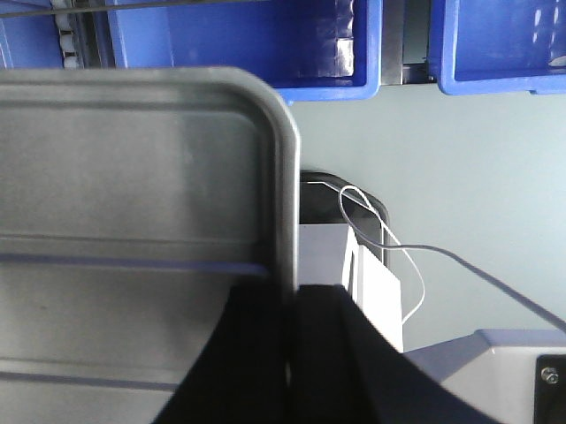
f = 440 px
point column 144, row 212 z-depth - 12 centimetres
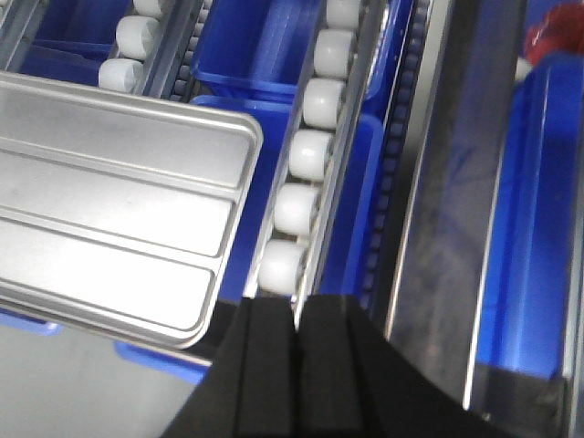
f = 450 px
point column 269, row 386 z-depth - 8 centimetres
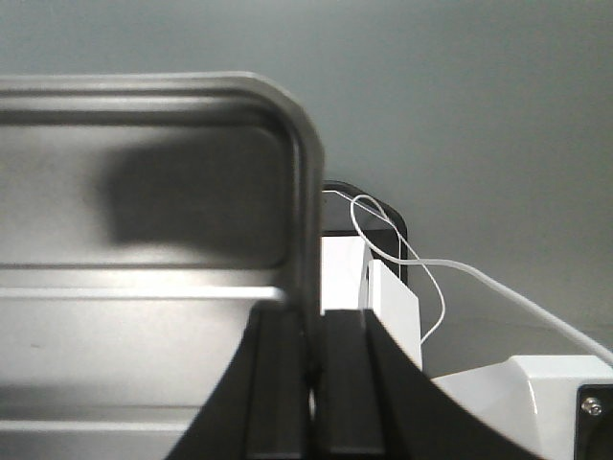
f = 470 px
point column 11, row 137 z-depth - 13 centimetres
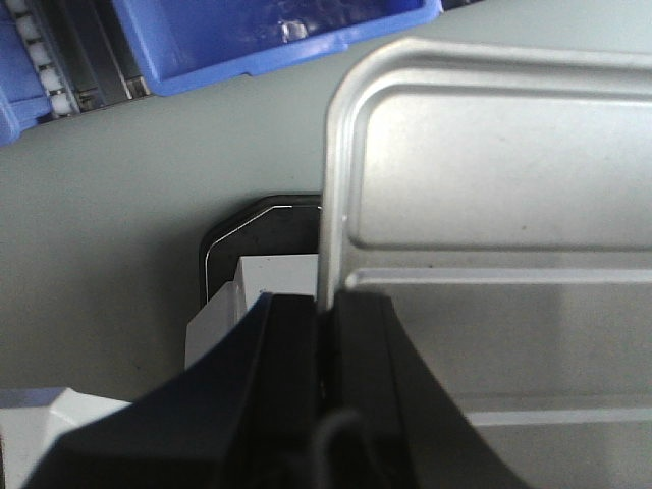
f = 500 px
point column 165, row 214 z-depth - 91 centimetres
